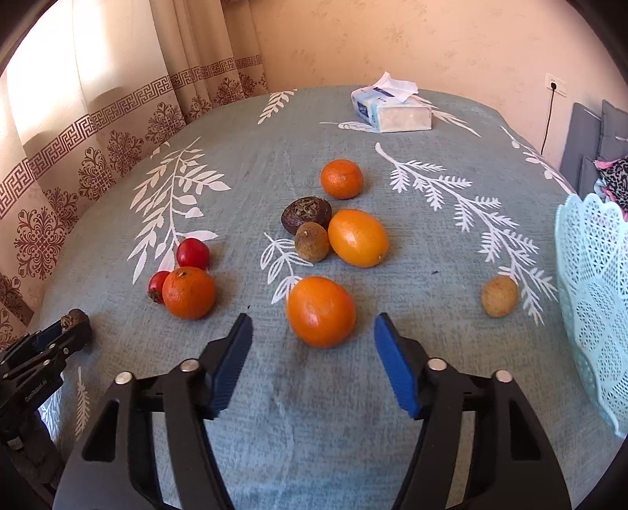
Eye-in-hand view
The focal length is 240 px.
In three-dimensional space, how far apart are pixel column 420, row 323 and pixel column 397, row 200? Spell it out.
One hundred twenty-two millimetres
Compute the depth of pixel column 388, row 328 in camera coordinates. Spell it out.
Ninety-five millimetres
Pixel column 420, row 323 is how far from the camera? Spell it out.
One hundred thirty-three millimetres
